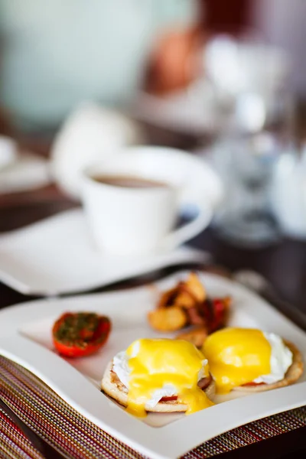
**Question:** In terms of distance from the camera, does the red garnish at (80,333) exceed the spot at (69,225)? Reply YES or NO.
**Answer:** NO.

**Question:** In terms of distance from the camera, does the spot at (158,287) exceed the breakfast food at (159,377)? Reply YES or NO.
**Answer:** YES.

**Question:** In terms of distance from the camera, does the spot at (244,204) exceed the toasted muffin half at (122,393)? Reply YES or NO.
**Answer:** YES.

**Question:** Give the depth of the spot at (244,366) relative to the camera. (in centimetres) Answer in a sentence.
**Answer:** From the viewpoint of this photo, the spot at (244,366) is 65.6 cm away.

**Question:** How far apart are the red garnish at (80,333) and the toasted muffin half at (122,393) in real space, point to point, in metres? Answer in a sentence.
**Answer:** The red garnish at (80,333) and the toasted muffin half at (122,393) are 0.077 m apart.

